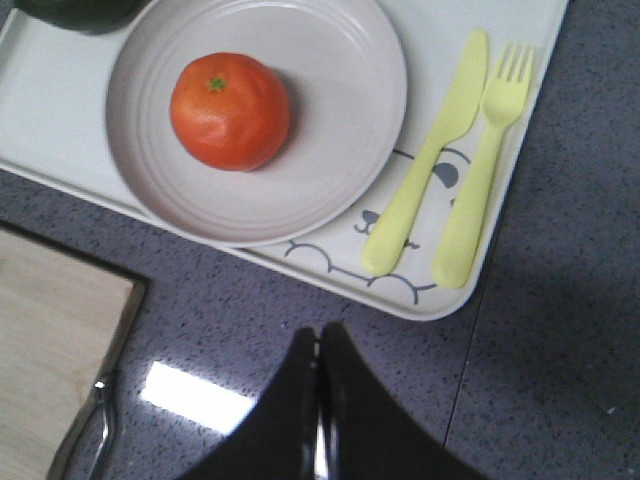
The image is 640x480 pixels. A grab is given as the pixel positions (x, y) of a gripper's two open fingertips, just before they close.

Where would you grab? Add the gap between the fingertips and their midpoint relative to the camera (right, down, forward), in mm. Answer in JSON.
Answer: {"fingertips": [[178, 164], [293, 74]], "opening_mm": 90, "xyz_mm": [-50, -67, 305]}

